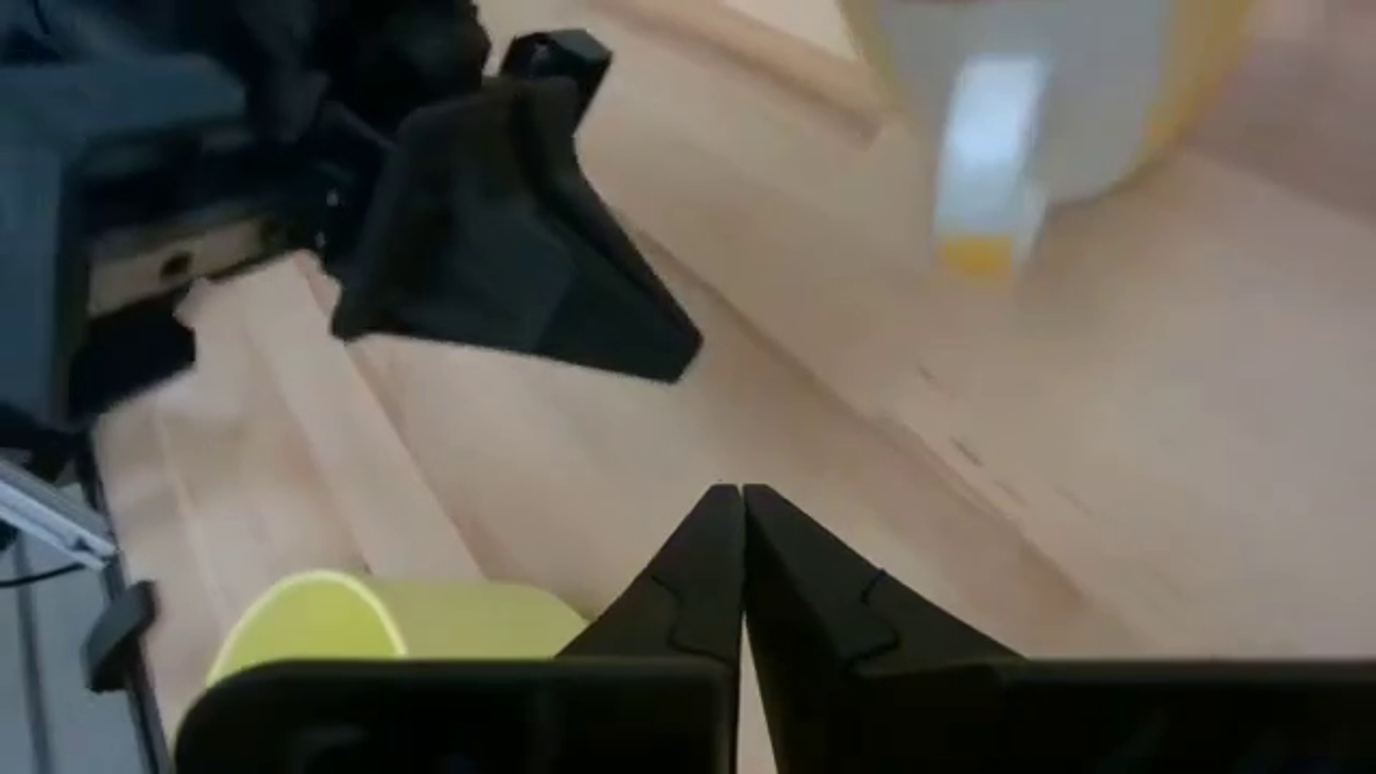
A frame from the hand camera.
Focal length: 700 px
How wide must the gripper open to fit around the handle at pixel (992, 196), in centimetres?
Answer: 1.6 centimetres
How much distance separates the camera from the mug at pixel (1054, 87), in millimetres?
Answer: 134 millimetres
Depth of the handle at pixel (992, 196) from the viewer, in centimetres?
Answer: 13.1 centimetres
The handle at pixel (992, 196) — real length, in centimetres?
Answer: 4.2 centimetres
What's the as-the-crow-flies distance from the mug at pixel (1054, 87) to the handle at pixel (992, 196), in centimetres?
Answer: 2.7 centimetres
